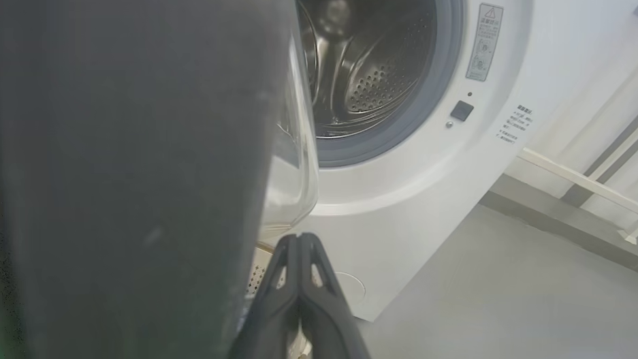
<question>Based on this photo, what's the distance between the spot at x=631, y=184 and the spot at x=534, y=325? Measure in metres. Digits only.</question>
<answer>0.94</answer>
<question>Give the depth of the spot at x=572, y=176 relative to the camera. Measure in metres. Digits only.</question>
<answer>1.35</answer>
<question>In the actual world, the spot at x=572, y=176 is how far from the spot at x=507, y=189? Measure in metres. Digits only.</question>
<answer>0.25</answer>
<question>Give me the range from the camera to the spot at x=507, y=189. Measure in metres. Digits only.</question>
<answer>1.38</answer>
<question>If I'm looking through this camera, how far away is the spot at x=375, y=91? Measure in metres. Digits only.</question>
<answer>0.46</answer>
